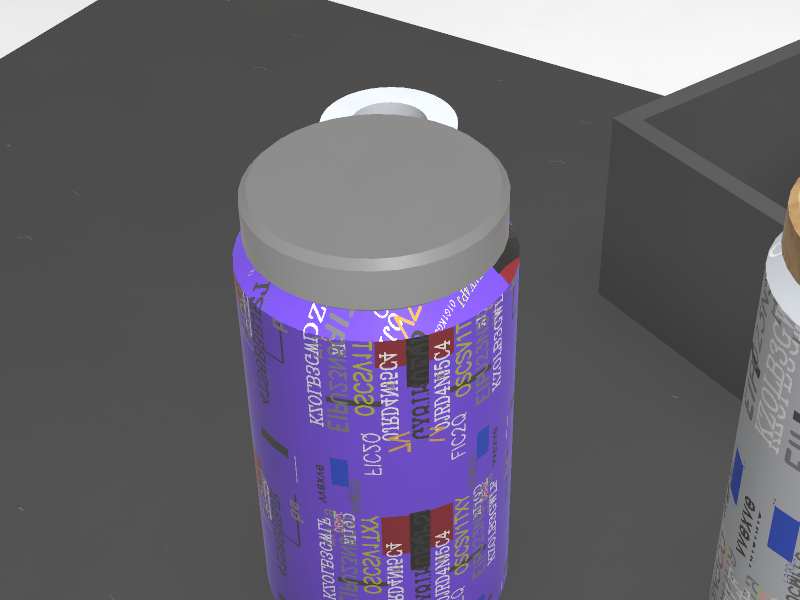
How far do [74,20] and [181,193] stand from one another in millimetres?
165

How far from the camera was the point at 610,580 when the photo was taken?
1.424 ft

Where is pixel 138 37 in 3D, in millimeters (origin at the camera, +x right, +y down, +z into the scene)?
(-124, -125, 699)

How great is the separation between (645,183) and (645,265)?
32mm

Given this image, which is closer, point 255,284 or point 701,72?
point 255,284

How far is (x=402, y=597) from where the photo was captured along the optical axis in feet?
1.284

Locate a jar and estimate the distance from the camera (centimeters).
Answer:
(380, 359), 33.9 centimeters

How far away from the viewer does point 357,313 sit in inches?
13.24

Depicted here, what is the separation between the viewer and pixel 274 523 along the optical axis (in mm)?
396

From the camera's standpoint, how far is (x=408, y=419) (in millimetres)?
352

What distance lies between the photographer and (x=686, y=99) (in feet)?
1.647

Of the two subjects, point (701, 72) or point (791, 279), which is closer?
point (791, 279)

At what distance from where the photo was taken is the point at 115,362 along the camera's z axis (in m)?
0.515

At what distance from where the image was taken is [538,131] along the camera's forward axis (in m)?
0.628

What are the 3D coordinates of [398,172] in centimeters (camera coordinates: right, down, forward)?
(0.0, -3.1, 35.3)

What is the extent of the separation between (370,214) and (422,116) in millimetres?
273

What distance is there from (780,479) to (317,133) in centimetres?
14.2

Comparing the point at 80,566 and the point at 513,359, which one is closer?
the point at 513,359
